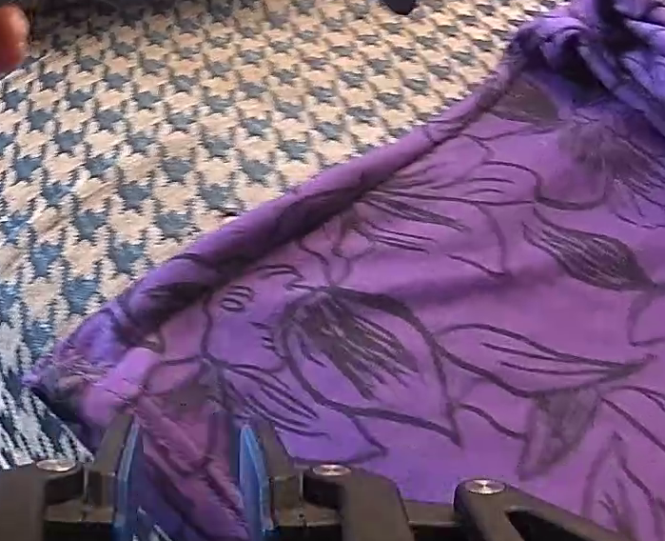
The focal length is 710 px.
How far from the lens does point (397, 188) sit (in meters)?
0.27

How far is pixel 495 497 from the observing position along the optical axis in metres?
0.09

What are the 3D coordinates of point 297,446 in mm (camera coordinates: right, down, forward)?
(-9, 49, 194)

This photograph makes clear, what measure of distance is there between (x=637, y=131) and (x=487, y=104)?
0.08 meters

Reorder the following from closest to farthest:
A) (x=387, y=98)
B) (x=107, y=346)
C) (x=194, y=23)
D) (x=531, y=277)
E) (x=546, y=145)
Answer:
1. (x=107, y=346)
2. (x=531, y=277)
3. (x=546, y=145)
4. (x=387, y=98)
5. (x=194, y=23)

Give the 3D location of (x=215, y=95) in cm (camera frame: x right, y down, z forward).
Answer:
(-5.3, -8.2, 32.2)

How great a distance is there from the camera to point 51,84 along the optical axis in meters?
0.32

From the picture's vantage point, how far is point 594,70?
33.6 centimetres

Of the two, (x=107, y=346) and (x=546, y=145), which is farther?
(x=546, y=145)

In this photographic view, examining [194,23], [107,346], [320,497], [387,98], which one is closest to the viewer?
[320,497]

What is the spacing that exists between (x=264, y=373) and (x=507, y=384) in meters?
0.07

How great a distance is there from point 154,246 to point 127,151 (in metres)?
0.06

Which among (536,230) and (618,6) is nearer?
(536,230)

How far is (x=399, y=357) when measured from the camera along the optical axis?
0.21 meters

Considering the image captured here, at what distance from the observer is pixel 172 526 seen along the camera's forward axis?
0.19 metres

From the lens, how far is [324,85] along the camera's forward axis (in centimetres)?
34.0

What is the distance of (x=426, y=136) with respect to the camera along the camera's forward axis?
0.29 m

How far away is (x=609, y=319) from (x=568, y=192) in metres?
0.07

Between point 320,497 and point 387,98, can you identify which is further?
point 387,98

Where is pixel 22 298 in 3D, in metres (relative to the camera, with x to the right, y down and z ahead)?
(-0.113, 0.010, 0.242)

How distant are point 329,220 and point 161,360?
0.265 feet

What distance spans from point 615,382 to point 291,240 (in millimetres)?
120

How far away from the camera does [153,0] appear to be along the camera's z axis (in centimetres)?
38.6
